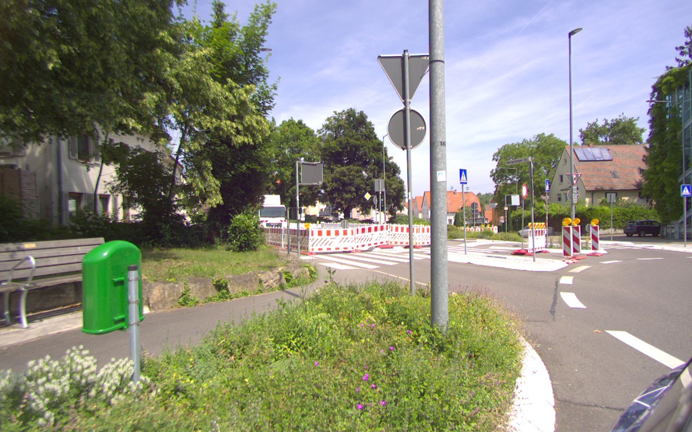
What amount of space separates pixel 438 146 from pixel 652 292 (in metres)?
6.86

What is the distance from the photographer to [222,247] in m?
11.7

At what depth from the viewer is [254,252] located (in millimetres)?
11173

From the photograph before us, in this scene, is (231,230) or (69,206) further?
(69,206)

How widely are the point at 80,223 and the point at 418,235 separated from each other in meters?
14.5

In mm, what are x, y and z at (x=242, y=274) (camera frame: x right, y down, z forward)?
(-2026, 1084, 7384)

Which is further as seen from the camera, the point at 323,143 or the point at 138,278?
the point at 323,143

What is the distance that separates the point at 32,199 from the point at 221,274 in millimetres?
11472

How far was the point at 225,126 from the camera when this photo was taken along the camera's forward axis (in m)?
10.5

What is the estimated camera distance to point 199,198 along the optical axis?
11585 mm

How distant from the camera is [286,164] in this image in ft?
161

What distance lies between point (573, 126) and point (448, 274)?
516 inches

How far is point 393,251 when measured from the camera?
1698 centimetres

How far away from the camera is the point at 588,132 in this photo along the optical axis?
6727 cm

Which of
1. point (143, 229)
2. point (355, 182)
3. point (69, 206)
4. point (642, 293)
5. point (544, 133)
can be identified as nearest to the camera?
point (642, 293)

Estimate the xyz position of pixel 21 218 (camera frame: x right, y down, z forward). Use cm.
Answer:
(-1036, 8, 1198)

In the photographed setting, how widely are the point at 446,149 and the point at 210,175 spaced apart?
855cm

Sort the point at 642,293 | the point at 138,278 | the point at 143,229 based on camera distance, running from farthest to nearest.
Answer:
the point at 143,229 → the point at 642,293 → the point at 138,278

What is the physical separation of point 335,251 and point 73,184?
1171 cm

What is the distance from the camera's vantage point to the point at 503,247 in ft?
64.2

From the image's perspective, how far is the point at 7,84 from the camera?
506cm

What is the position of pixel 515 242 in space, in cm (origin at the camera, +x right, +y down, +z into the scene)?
(932, 141, 2112)

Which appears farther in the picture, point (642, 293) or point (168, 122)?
point (168, 122)
